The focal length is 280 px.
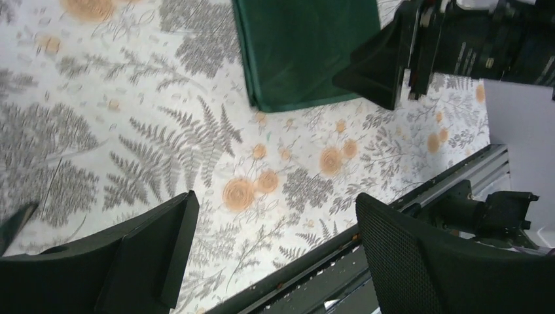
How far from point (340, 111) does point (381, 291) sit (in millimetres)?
328

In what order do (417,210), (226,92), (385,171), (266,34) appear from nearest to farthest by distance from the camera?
(226,92), (266,34), (385,171), (417,210)

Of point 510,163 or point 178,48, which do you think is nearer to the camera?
point 178,48

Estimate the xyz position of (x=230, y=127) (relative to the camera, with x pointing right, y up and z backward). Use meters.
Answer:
(-0.056, 0.038, -0.325)

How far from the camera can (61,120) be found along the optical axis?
9.59 inches

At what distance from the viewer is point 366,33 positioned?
431 millimetres

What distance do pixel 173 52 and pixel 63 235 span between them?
201 mm

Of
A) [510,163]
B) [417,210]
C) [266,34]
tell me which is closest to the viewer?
[266,34]

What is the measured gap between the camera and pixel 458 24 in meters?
0.233

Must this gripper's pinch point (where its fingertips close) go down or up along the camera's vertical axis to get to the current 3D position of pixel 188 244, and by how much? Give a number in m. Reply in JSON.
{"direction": "down", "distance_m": 0.023}

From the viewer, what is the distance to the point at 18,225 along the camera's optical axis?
0.758 ft

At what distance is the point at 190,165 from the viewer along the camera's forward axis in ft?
0.992

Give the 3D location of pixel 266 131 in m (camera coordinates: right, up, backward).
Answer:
(-0.016, 0.036, -0.349)

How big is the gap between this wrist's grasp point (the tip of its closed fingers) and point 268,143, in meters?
0.206

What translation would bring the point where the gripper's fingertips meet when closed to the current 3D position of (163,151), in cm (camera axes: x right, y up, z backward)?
(-11.6, 2.8, -13.9)

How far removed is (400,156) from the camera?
48.8 centimetres

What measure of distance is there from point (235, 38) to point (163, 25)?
7.9 cm

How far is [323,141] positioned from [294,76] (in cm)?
9.9

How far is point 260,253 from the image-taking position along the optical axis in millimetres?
350

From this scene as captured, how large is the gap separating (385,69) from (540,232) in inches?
14.66

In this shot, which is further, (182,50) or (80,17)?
(182,50)

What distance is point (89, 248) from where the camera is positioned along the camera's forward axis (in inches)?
2.82

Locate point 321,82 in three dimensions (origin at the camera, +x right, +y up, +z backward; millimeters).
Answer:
(58, 106, -387)

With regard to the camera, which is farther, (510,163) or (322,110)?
(510,163)

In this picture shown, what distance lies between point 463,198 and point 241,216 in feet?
1.444

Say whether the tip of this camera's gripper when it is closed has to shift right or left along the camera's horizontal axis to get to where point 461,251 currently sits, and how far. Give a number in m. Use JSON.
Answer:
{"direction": "right", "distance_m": 0.048}

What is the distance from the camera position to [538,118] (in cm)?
63.7
